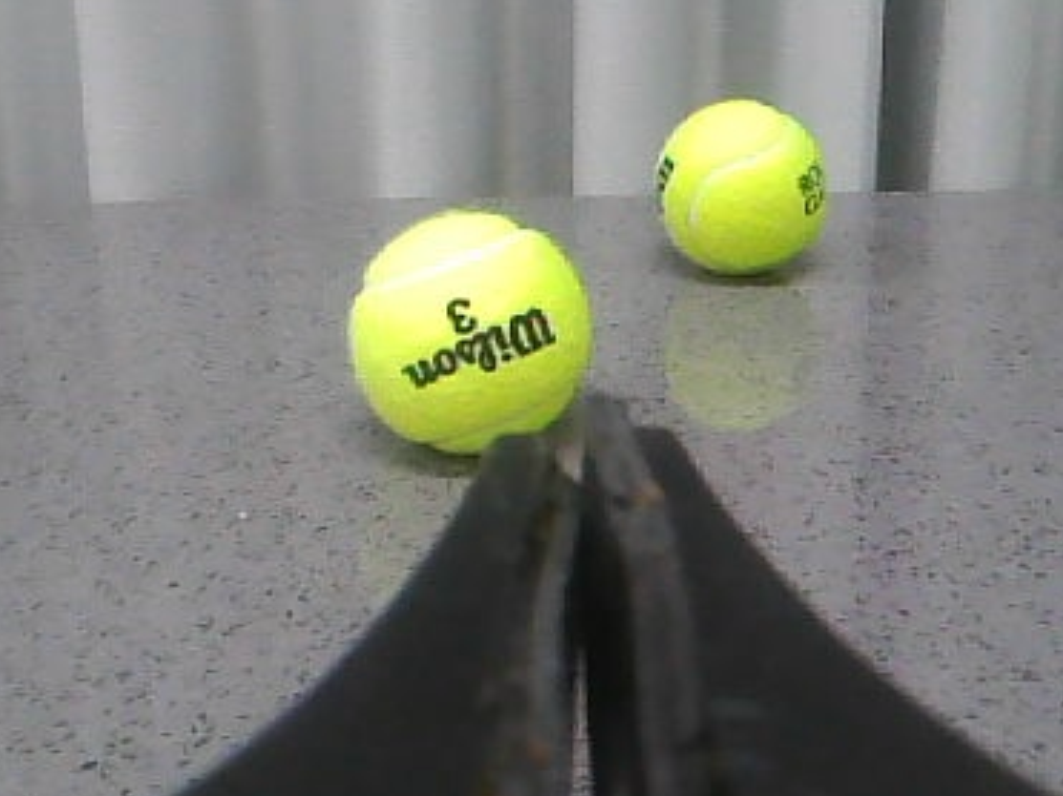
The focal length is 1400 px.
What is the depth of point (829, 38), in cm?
66.2
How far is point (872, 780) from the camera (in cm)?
6.8
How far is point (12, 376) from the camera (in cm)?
46.2
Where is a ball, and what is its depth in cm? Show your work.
Pixel: (468, 310)
Edge pixels: (350, 332), (591, 332)
Span in pixels = 591 - 350 = 241 px
True span ≈ 6.7 cm
Depth = focal length · true span / span in pixels = 1400 · 6.7 / 241 = 38.9 cm
